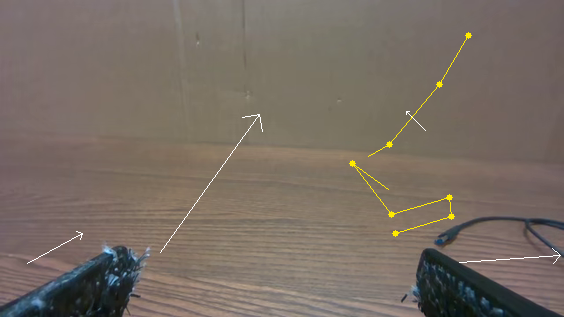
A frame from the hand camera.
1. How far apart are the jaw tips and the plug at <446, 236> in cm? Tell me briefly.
35.5 cm.
